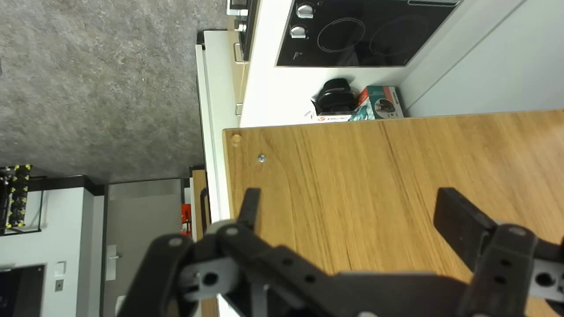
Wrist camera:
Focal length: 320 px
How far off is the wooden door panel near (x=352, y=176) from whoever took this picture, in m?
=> 0.34 m.
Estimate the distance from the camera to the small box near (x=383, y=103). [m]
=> 1.35 m.
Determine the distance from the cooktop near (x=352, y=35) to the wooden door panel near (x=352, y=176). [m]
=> 0.82 m.
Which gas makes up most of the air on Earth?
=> Nitrogen
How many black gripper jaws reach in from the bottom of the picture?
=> Two
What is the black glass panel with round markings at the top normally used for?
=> Cooking food
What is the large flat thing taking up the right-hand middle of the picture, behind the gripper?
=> It is a wooden board with a light brown grain.
